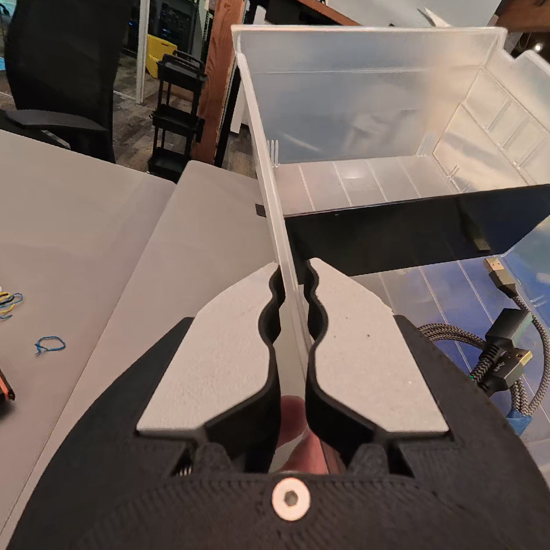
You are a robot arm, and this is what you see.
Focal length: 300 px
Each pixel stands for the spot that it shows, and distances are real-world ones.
- If I drew a straight line from pixel (x=403, y=353) to pixel (x=547, y=162), how long would it be?
- 22.1 centimeters
- Report the depth value at pixel (x=403, y=353).
- 7.8 centimeters
- Need the farther of pixel (x=400, y=300) and pixel (x=360, y=294) from the camera.
- pixel (x=400, y=300)
